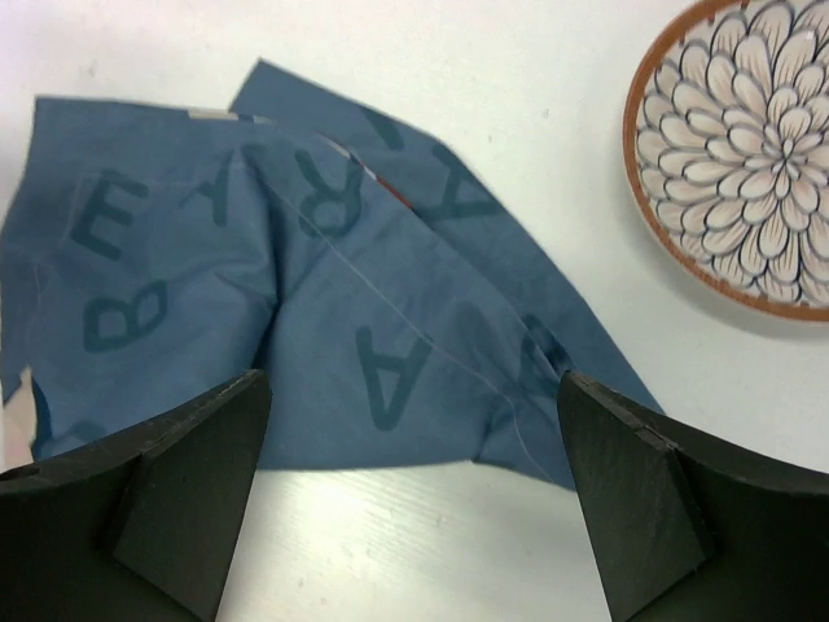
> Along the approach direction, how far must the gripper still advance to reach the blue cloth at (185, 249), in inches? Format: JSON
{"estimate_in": 6.7}
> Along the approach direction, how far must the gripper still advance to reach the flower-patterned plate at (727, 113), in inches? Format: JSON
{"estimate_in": 8.4}
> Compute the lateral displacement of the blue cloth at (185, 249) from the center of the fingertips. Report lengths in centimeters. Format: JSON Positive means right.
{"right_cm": -15.1}
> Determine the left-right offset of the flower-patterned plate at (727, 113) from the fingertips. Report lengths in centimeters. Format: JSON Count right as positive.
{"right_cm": 19.3}
